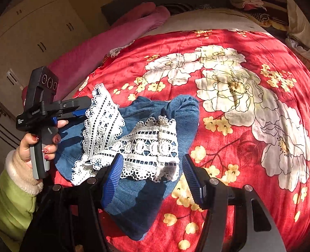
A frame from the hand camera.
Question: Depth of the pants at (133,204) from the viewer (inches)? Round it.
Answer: About 5 in from the camera.

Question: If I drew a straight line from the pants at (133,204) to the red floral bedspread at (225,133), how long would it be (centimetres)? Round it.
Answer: Approximately 16 cm.

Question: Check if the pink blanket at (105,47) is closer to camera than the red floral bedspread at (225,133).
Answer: No.

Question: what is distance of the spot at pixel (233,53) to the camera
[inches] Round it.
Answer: Around 10 in.

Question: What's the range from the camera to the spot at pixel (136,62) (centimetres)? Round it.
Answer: It's about 39 cm away.

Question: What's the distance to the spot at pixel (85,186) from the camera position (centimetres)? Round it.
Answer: I'd estimate 7 cm.

